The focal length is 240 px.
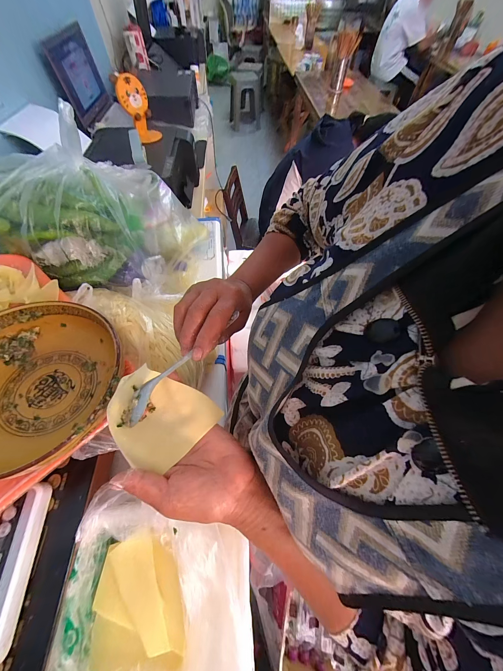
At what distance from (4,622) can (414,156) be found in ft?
1.813

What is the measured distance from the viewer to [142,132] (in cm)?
79.1

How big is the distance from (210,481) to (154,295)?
0.339 meters

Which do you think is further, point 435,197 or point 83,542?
point 83,542

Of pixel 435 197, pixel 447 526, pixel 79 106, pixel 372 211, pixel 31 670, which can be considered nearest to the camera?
pixel 447 526

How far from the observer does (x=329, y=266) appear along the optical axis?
0.199 meters

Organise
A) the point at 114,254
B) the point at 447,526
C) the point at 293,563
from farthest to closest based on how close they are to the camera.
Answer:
1. the point at 114,254
2. the point at 293,563
3. the point at 447,526

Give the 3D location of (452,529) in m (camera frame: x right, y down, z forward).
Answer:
(0.097, 0.094, 0.114)

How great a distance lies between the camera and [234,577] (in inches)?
10.55

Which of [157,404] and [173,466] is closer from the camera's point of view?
[173,466]

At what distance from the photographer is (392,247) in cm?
15.6

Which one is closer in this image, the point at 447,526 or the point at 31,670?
the point at 447,526

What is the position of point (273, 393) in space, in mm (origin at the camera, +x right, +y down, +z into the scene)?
(20, 52, 212)

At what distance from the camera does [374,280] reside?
160mm

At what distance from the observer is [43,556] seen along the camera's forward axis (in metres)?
0.273

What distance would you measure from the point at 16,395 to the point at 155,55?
179.4 centimetres

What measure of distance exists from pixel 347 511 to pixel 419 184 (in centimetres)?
21.7

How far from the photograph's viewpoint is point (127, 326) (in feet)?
1.185

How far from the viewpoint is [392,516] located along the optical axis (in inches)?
5.16

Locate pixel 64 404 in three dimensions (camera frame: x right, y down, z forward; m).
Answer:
(-0.251, 0.092, 0.318)

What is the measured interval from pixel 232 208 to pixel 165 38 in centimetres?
131.1

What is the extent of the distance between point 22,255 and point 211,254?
1.300 feet

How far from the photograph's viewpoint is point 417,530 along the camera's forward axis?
0.406 ft
